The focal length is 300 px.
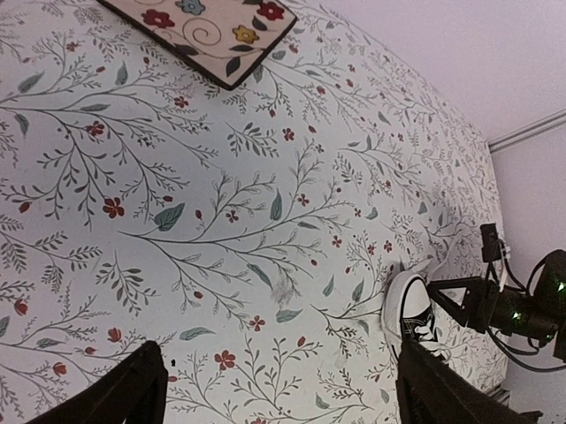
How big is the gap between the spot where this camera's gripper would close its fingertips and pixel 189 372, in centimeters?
17.4

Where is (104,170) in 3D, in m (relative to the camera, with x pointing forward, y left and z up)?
(0.228, 0.151, 0.032)

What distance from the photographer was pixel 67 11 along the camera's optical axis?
0.23 meters

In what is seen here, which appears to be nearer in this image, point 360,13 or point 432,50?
point 360,13

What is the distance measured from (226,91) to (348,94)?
20.3 centimetres

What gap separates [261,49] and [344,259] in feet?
0.89

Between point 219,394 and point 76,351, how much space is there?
5.04 inches

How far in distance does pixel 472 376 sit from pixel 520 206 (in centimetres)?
51.0

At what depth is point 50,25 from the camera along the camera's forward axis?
0.715 feet

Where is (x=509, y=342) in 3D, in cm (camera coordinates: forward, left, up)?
(58.3, -60.7, -35.6)

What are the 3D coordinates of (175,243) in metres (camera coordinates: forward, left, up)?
(0.247, 0.090, -0.031)

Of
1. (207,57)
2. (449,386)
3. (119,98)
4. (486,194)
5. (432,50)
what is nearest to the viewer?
(449,386)

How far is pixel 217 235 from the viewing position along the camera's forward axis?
269 mm

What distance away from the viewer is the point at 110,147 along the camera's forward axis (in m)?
0.23

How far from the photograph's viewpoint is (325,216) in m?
0.34

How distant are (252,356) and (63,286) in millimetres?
176

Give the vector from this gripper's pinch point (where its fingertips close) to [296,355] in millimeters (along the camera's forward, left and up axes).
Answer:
(184, -16, -97)

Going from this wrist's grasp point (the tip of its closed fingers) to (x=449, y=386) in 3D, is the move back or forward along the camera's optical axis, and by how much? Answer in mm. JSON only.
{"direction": "back", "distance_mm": 33}

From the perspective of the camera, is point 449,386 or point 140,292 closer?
point 449,386

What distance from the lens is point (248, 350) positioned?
10.03 inches

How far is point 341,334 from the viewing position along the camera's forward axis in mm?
313

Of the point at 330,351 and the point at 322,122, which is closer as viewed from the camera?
the point at 330,351

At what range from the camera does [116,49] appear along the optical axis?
0.837ft

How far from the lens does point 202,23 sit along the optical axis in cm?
30.8

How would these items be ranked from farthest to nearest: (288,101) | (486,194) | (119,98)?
(486,194) → (288,101) → (119,98)

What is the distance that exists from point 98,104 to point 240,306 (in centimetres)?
23.1

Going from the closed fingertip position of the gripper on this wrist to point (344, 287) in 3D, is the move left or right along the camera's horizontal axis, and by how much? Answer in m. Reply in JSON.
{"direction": "right", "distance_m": 0.073}
